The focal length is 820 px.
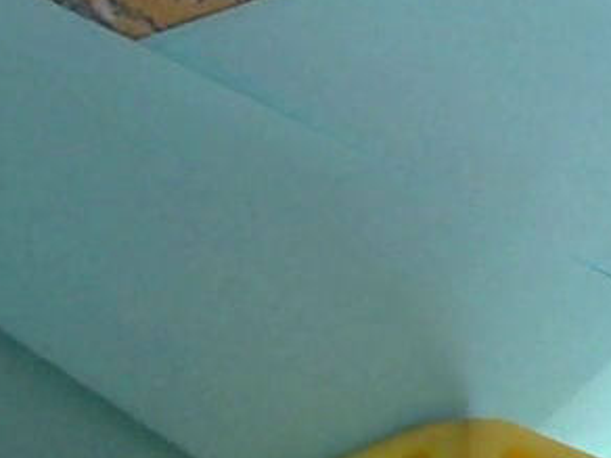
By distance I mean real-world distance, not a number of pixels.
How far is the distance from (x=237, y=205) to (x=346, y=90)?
13 mm

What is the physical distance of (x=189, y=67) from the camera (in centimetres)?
6.4

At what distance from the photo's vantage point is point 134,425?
0.073 m

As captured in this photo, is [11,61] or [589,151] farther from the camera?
[589,151]

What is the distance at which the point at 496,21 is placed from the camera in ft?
0.245

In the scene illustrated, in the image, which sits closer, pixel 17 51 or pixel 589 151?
pixel 17 51

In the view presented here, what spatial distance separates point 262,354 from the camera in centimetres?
7.5

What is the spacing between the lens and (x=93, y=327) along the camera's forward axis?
68 mm

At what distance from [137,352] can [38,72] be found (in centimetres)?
2.4

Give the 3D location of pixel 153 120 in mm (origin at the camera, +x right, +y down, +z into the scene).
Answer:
(-11, -8, 64)

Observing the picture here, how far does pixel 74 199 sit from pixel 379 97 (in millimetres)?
26

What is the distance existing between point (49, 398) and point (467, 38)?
0.152 feet

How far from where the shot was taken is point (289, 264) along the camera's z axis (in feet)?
0.241

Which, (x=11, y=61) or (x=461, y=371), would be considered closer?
(x=11, y=61)

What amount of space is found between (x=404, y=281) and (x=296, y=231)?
13 mm

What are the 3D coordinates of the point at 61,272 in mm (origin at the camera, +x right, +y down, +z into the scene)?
(-18, 3, 65)

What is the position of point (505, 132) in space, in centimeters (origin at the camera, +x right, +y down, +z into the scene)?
(2.0, -1.0, 7.9)

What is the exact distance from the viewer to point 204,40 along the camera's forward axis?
64mm

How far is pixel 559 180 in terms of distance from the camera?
85 millimetres

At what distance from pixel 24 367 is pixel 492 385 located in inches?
1.88

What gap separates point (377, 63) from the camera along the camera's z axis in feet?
0.233
